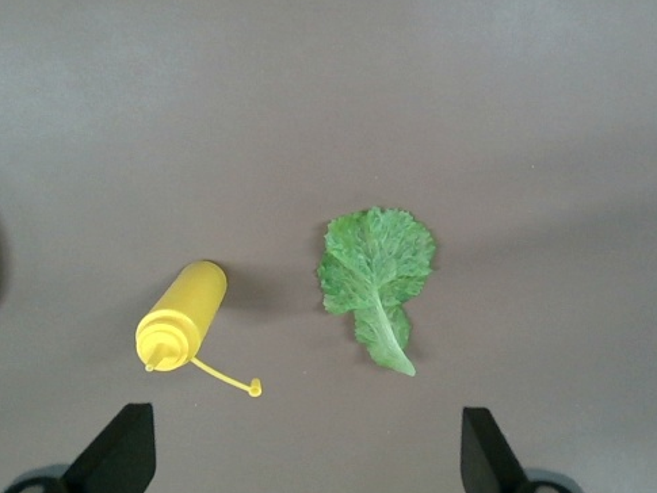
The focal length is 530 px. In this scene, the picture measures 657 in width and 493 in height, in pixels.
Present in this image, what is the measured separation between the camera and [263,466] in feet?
1.942

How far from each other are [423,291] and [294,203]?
0.528 ft

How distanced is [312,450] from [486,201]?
1.086 feet

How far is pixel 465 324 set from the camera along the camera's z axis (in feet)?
1.816

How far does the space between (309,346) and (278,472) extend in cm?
15.7

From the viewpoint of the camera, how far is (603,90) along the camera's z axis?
49.1 centimetres

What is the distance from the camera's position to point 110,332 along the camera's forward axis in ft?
1.781

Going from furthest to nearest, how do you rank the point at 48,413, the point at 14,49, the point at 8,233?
the point at 48,413 → the point at 8,233 → the point at 14,49

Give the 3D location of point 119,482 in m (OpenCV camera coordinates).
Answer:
(-0.051, 0.058, 0.132)

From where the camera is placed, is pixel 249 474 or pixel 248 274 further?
pixel 249 474

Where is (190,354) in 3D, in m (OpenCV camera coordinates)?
(-0.102, 0.080, 0.395)

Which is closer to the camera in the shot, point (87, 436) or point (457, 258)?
point (457, 258)

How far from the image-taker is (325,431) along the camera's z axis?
1.911 ft

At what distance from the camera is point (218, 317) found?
21.36 inches

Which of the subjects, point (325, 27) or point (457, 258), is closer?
point (325, 27)

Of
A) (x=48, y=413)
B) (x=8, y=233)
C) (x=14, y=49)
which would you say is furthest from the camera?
(x=48, y=413)

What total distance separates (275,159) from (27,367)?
336 mm

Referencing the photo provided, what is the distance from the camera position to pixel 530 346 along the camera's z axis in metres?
0.562

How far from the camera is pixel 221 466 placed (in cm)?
59.0

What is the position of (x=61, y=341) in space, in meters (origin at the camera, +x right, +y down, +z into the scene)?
(-0.271, 0.097, 0.544)

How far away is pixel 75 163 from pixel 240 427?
31.9 centimetres

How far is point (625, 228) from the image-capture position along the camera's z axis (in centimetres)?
52.9

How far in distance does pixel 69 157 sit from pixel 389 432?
0.434 metres
